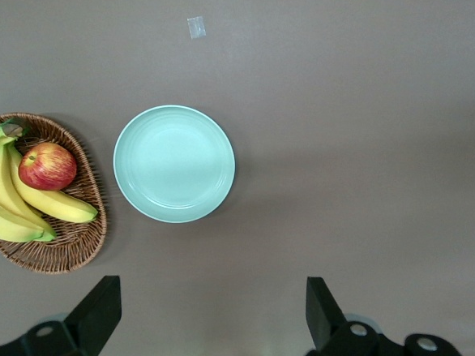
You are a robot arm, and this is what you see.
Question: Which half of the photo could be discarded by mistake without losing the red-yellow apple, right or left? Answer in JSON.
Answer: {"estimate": "right"}

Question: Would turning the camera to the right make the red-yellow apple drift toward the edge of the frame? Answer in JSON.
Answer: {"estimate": "yes"}

